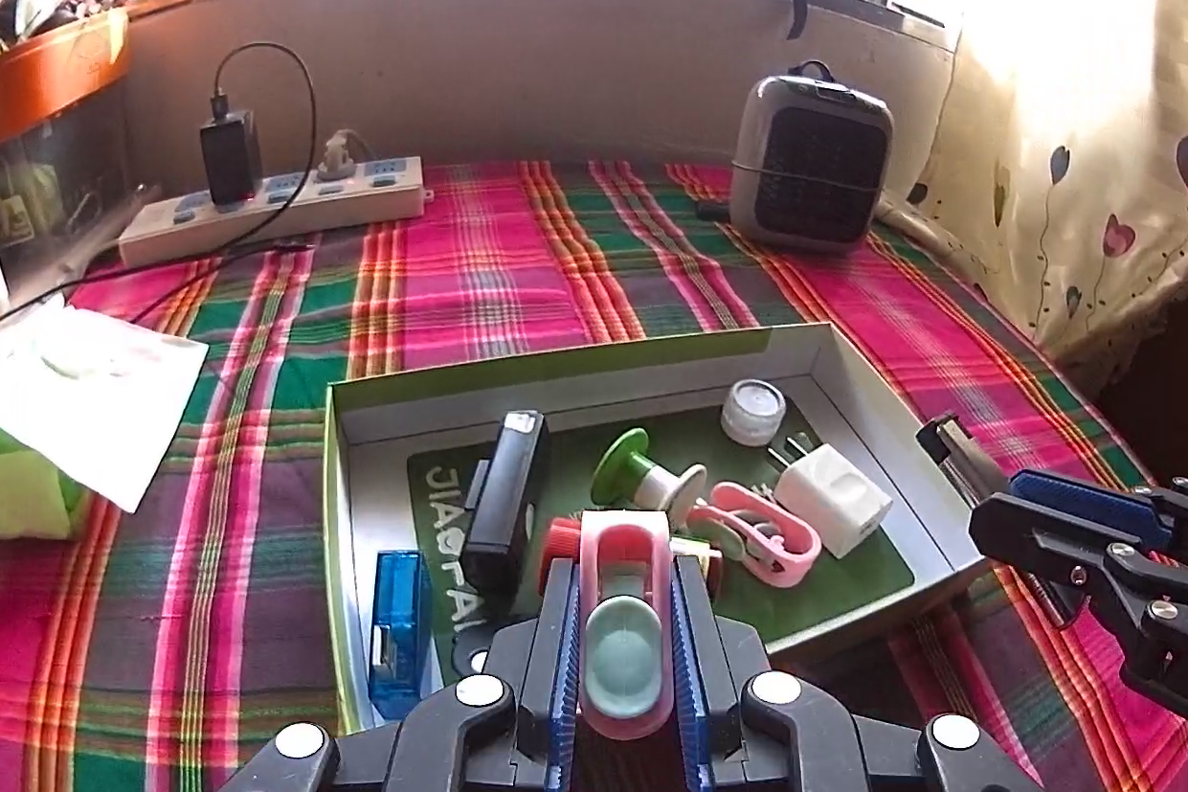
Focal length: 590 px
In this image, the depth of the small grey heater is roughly 38.6 cm.
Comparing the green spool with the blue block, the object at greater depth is the green spool.
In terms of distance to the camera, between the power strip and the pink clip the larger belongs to the power strip.
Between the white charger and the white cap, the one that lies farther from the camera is the white cap.
